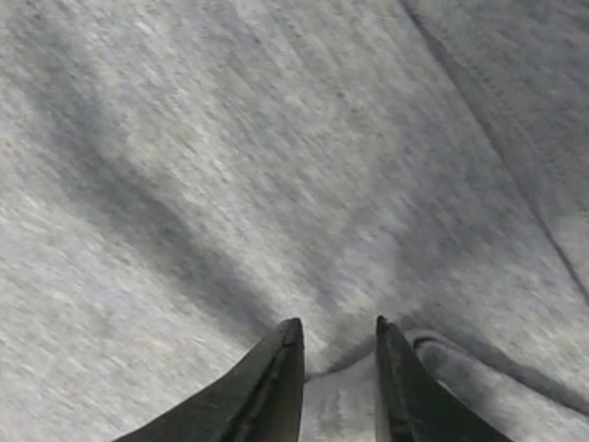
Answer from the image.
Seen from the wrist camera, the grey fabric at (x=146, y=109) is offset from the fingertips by 41 mm to the left.
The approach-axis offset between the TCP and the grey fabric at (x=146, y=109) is 34 mm.
